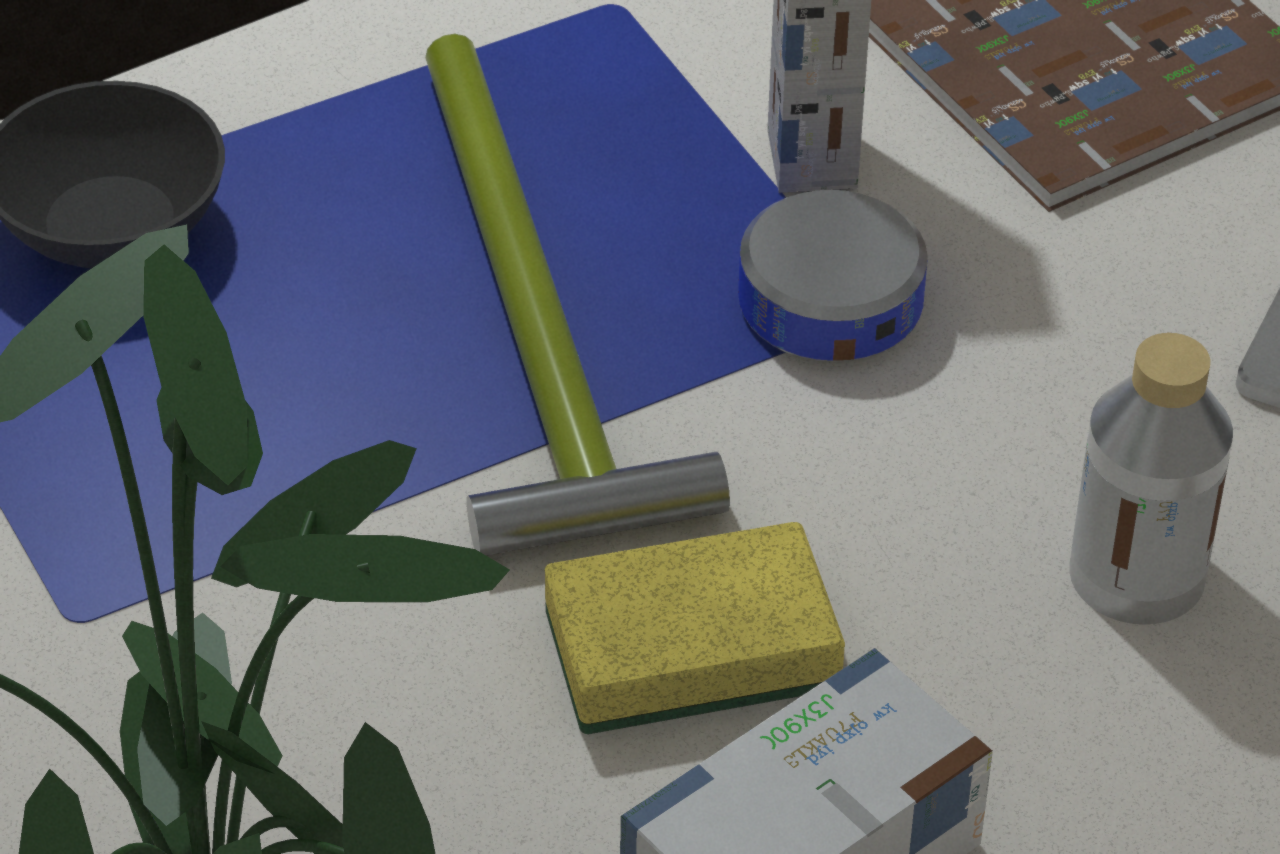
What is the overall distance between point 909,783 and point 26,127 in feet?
1.85

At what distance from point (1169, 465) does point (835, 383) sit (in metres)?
0.21

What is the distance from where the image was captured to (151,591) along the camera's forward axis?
1.09 metres

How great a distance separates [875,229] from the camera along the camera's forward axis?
5.306 feet

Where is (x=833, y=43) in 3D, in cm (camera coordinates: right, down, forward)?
(8.8, -17.5, 162.1)

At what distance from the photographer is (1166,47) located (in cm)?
174.4

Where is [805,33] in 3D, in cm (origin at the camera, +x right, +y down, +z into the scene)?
(7.5, -17.9, 161.5)

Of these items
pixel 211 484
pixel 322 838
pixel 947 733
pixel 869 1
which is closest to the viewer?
pixel 211 484

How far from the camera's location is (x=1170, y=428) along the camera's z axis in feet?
4.70

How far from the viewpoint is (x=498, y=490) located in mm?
1518

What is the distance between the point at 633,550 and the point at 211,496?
19.3 cm

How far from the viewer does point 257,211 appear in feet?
5.49

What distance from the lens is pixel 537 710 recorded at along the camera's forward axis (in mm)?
1467

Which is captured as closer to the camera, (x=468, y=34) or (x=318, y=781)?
(x=318, y=781)

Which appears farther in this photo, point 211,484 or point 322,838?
point 322,838

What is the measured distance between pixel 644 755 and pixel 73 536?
10.72 inches

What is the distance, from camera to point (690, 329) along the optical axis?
1621 millimetres
